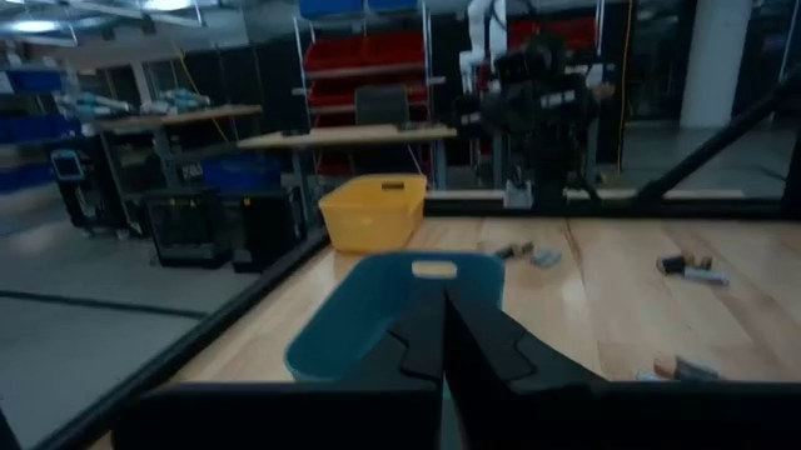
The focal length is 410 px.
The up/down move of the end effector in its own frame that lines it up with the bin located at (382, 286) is 14.7 cm down.
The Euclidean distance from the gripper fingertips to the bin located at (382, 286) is 32.1 cm.
